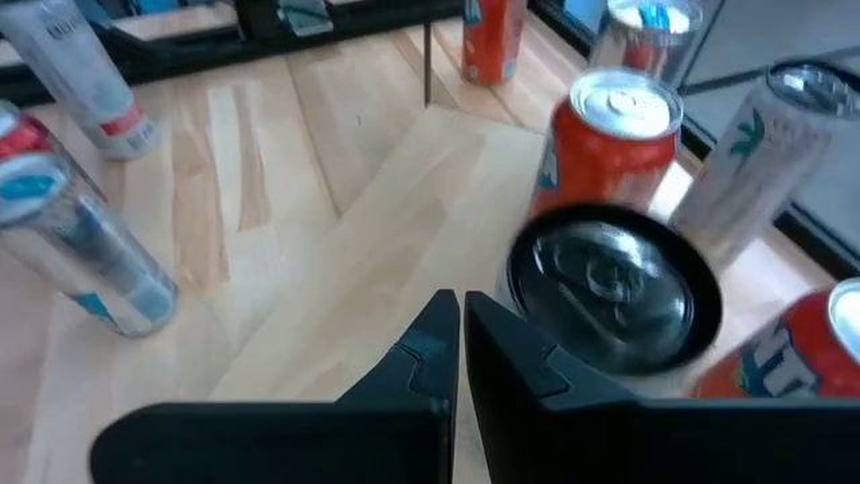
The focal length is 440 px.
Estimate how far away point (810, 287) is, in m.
0.339
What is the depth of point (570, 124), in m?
0.214
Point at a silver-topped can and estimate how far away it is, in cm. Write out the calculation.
Position in the image: (801, 102)
Edges: (731, 122), (798, 184)
Span in the image = √((798 − 731)² + (184 − 122)²) = 91 px
Physical span ≈ 5.3 cm
Distance from the camera = focal length × physical span ÷ span in the image = 440 × 5.3 ÷ 91 = 25.6 cm
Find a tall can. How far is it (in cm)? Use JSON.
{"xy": [63, 235], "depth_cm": 24.2}
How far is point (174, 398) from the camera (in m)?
0.295
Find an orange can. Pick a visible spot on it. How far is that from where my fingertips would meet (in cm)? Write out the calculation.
Where the fingertips would meet: pixel (470, 314), depth ≈ 10.9 cm
Orange can: pixel (616, 118), depth ≈ 20.6 cm
Forward = object depth − fingertip depth = 20.6 − 10.9 = 9.7 cm
Right of the fingertips ≈ 7.9 cm
Down from the fingertips ≈ -7.6 cm
Total distance = √(forward² + right² + down²) = √(9.7² + 7.9² + (-7.6)²) = 14.6 cm
